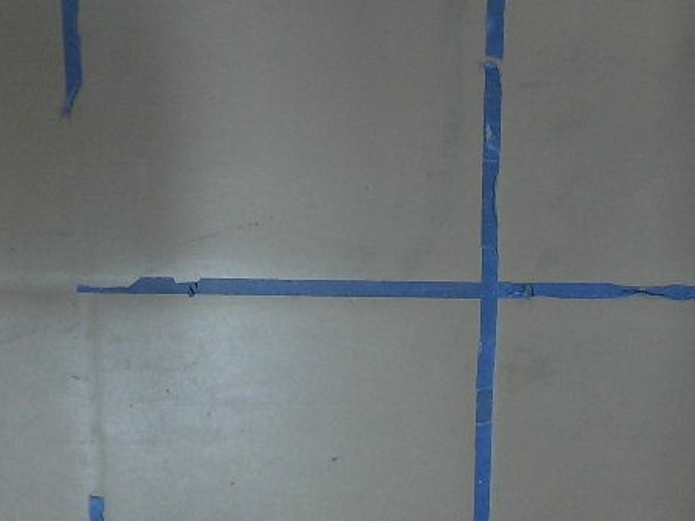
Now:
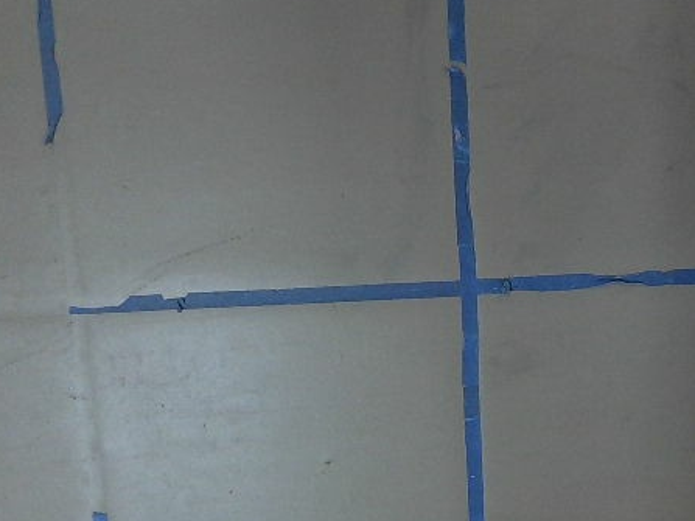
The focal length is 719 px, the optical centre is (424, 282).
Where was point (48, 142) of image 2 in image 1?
[65, 113]
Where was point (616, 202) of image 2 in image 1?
[646, 213]
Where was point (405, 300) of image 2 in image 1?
[423, 299]
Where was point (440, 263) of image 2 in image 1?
[462, 263]
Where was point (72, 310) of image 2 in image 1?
[80, 288]
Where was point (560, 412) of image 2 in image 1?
[573, 423]
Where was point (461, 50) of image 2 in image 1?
[498, 45]
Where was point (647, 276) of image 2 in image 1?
[672, 289]
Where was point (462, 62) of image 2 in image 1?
[498, 58]
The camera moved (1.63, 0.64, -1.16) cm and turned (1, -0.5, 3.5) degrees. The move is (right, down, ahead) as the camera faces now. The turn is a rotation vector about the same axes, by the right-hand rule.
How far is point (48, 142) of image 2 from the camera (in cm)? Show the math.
In image 1: (65, 113)
Lens distortion: small
Corrected for the turn = (65, 113) rotated by (-1, 0.5, -3.5) degrees = (65, 149)
Parallax in x = 65 − 48 = 17 px
Pixels from centre = 65 − 424 = -359 px
Depth = (focal length × move right − pixels from centre × move ahead) ÷ parallax = (719 × 1.63 − (-359) × (-1.16)) ÷ 17 = (1171.97 − 416.44) ÷ 17 = 755.53 ÷ 17 = 44.4 cm
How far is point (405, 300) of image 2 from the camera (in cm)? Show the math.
In image 1: (423, 299)
Lens distortion: small
Corrected for the turn = (423, 299) rotated by (-1, 0.5, -3.5) degrees = (431, 311)
Parallax in x = 431 − 405 = 26 px
Pixels from centre = 431 − 424 = 7 px
Depth = (focal length × move right − pixels from centre × move ahead) ÷ parallax = (719 × 1.63 − 7 × (-1.16)) ÷ 26 = (1171.97 − (-8.12)) ÷ 26 = 1180.09 ÷ 26 = 45.4 cm
